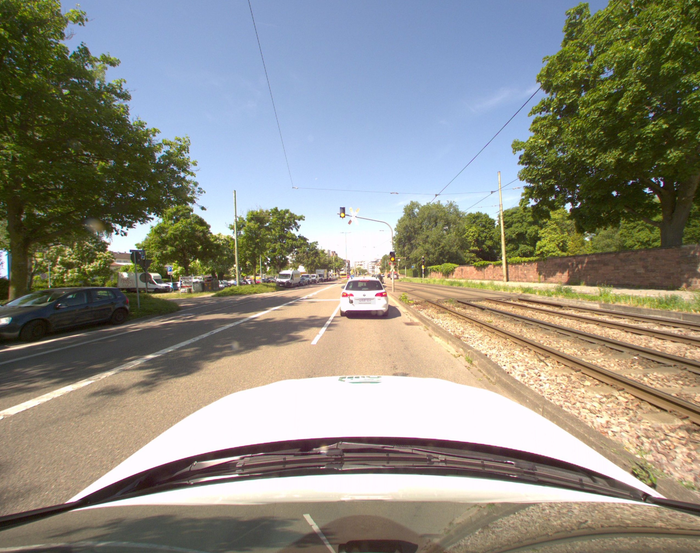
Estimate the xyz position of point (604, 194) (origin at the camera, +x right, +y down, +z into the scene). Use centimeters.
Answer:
(1374, -433, 1397)

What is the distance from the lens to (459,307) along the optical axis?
1147cm

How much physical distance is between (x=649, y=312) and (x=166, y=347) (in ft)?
43.4

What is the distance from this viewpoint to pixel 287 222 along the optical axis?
1573 inches

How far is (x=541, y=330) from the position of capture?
22.0 ft

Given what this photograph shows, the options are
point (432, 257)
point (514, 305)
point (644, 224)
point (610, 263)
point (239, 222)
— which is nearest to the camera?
point (514, 305)

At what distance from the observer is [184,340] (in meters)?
6.54

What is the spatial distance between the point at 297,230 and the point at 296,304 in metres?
29.8

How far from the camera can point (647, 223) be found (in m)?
13.6

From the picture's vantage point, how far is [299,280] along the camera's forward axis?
41065mm

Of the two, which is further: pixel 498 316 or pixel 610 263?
pixel 610 263

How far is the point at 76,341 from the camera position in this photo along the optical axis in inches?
301

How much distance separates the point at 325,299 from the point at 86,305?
1078 centimetres

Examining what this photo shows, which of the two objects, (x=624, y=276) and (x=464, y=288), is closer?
(x=624, y=276)

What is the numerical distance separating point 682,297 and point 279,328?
11311 millimetres

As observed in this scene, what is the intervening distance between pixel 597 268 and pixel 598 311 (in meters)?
10.4

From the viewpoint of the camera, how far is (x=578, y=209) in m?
14.3

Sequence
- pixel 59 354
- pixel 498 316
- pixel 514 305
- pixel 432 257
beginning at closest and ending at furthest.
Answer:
1. pixel 59 354
2. pixel 498 316
3. pixel 514 305
4. pixel 432 257

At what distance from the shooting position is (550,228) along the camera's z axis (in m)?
73.5

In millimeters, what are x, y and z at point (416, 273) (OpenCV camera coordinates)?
(17860, -938, 70780)

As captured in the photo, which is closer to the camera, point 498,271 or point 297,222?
point 498,271

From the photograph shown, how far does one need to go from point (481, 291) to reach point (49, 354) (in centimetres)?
1912

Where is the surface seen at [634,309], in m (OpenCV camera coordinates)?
(9.04, 1.03, 8.23)
